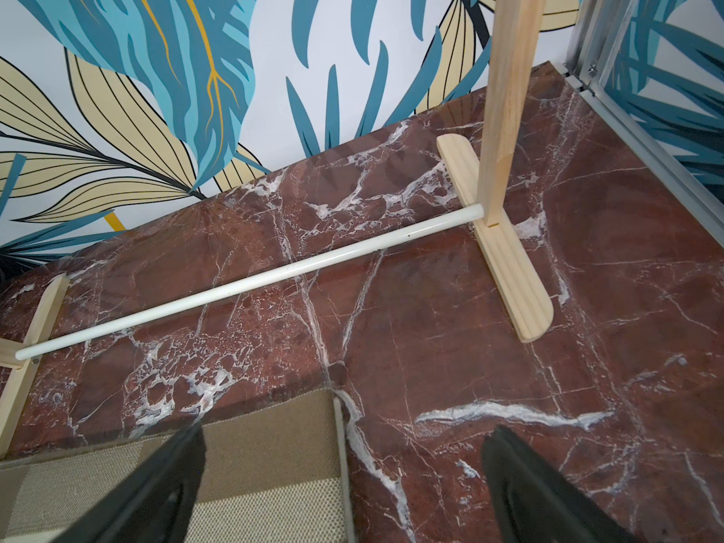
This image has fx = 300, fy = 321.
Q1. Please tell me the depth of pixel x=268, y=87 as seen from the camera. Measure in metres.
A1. It's roughly 0.35 metres from the lens.

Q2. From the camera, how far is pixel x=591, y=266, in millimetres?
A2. Approximately 265 millimetres.

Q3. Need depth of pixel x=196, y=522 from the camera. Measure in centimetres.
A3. Around 23 centimetres.

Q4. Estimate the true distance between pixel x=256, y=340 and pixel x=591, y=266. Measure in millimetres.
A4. Around 313 millimetres, point to point.

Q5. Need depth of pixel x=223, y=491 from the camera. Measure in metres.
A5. Close to 0.23 metres.

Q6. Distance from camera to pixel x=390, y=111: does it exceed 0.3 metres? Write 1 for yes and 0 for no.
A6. 1

